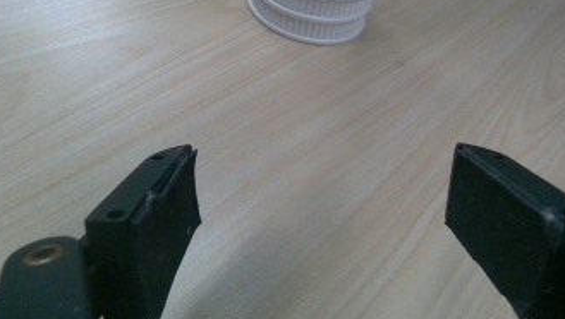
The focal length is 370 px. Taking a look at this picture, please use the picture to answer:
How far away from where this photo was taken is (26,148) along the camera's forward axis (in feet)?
0.480

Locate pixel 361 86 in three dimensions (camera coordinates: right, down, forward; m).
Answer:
(0.044, -0.041, 0.204)

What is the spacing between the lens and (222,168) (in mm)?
157

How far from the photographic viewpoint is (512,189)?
7.4 cm

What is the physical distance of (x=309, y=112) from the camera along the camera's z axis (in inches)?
7.29

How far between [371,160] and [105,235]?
13.1cm

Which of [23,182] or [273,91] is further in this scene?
[273,91]

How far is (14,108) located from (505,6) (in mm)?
349

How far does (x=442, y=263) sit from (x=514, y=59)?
7.09 inches

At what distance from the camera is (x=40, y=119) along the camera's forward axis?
155 millimetres

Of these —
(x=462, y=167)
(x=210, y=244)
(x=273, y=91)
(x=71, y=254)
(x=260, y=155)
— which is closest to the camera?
(x=71, y=254)

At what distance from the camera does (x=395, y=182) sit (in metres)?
0.169

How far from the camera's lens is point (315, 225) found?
149 millimetres

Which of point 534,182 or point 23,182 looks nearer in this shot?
point 534,182

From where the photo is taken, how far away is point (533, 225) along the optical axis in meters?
0.068

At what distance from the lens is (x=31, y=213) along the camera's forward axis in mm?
132

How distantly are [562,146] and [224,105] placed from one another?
18.9 cm

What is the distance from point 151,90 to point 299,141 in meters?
0.074

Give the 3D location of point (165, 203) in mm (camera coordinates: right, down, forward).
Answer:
(-24, 9, 77)

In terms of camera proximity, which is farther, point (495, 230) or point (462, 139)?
point (462, 139)

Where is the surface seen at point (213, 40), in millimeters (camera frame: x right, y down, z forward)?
(-38, -67, 204)

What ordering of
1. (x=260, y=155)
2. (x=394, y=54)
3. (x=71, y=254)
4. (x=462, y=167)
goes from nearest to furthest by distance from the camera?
(x=71, y=254) < (x=462, y=167) < (x=260, y=155) < (x=394, y=54)

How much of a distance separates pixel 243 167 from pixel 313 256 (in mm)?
47
